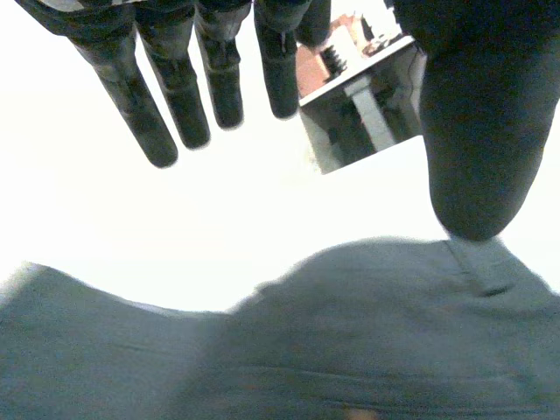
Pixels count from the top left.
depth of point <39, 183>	63.2 cm
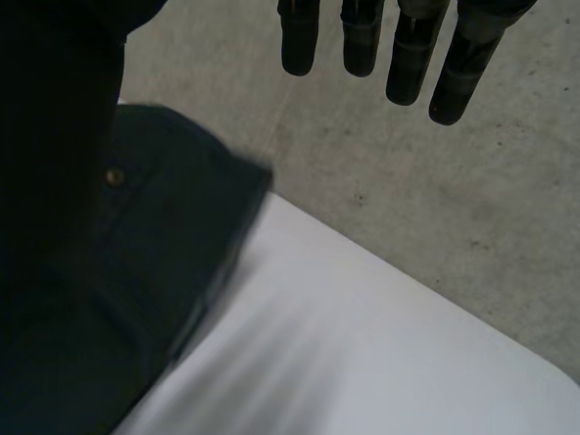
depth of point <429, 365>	50.3 cm
